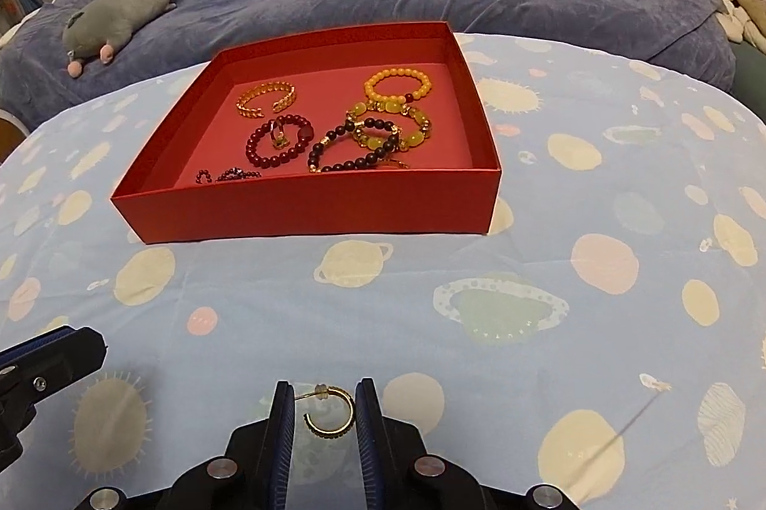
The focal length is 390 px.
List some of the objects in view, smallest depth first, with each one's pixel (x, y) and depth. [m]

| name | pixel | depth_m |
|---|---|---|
| red box | [451, 183] | 0.183 |
| gold bracelet | [407, 142] | 0.261 |
| black bead bracelet | [349, 127] | 0.275 |
| dark red bead bracelet | [305, 134] | 0.290 |

